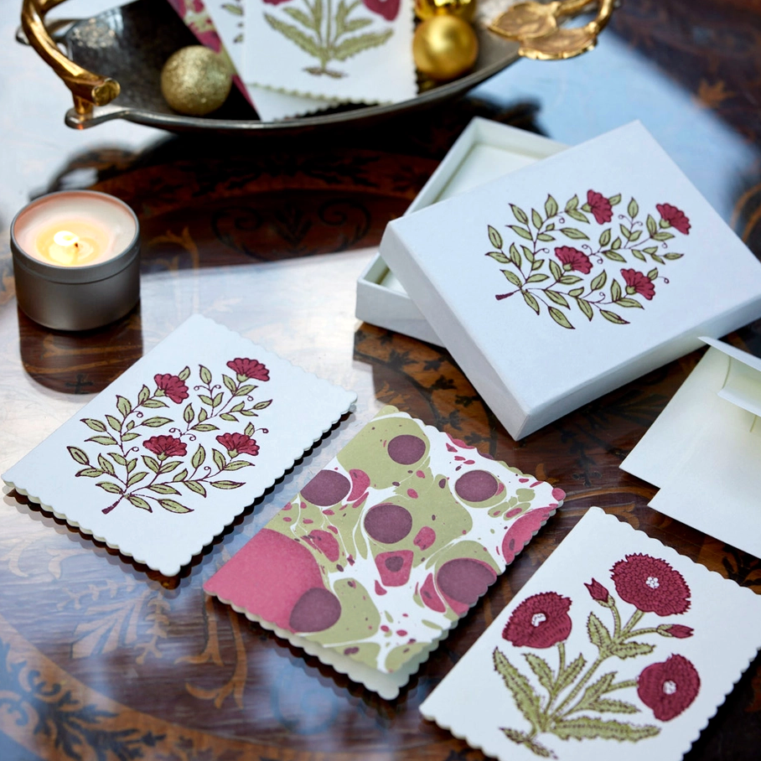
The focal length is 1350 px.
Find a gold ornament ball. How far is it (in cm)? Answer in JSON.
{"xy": [195, 80], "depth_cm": 72.2}
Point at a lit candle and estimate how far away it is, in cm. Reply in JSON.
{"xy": [76, 259], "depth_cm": 63.6}
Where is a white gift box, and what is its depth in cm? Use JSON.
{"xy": [443, 183], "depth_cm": 73.3}
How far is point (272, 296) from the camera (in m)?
0.68
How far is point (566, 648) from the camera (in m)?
0.56
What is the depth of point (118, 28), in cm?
75.7
